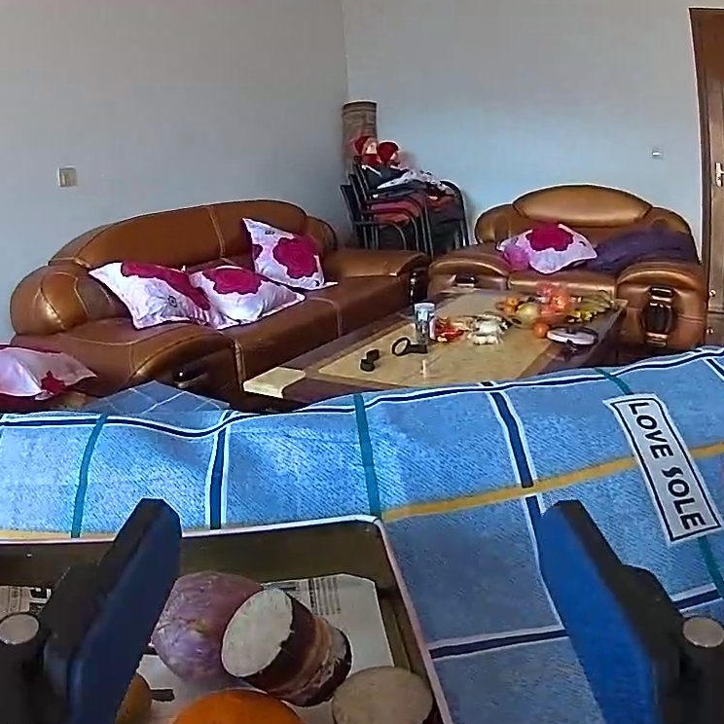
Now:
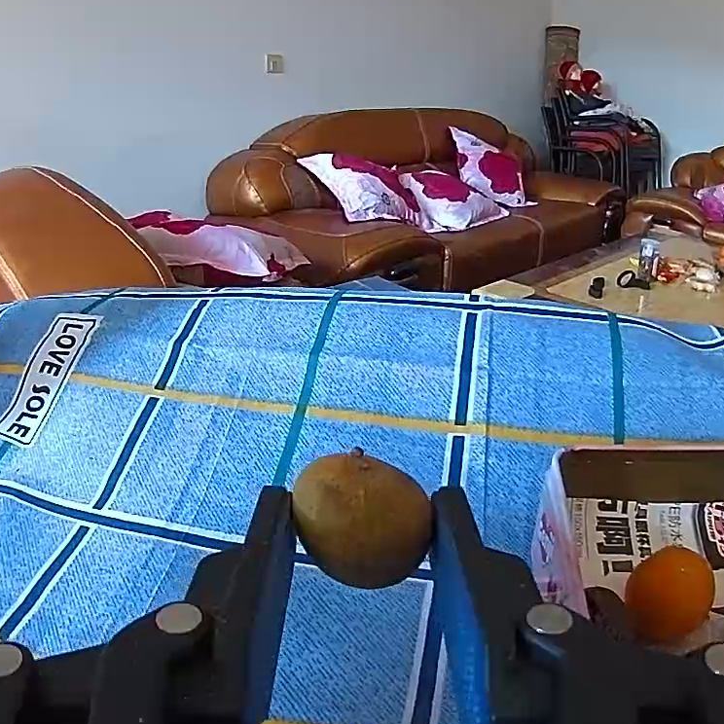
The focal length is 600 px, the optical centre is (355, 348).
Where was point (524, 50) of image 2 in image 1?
[322, 131]
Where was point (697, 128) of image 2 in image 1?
[498, 182]
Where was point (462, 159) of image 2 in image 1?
[257, 249]
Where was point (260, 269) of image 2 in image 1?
[32, 388]
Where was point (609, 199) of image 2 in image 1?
[412, 266]
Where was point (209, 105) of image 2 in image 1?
[5, 226]
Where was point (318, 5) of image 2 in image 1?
[106, 113]
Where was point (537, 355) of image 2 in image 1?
[24, 463]
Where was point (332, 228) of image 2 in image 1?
[121, 336]
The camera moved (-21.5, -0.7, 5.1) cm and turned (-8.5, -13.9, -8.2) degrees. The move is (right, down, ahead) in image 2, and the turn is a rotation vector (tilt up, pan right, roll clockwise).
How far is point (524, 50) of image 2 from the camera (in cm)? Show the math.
In image 1: (322, 131)
Lens distortion: too large to triangulate
Depth: about 379.2 cm
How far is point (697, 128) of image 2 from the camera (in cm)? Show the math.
In image 1: (498, 182)
Lens distortion: too large to triangulate
Depth: about 346.8 cm
